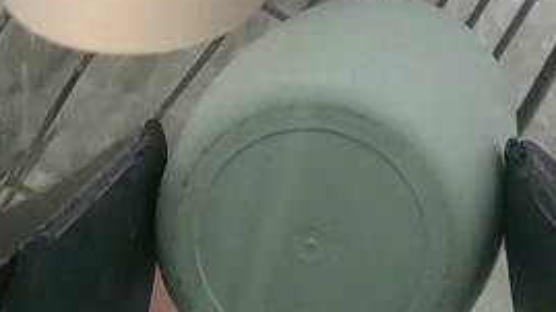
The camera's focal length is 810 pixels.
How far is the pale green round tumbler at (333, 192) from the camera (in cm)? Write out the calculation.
Actual span ~ 5.4 cm
Edges: (168, 171), (500, 214)
Span in pixels = sqrt((500 - 168)**2 + (214 - 171)**2) = 335 px
Distance = focal length * actual span / span in pixels = 810 * 5.4 / 335 = 13.1 cm
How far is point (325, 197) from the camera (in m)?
0.125
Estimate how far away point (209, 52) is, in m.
0.342
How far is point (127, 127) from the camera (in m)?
0.336
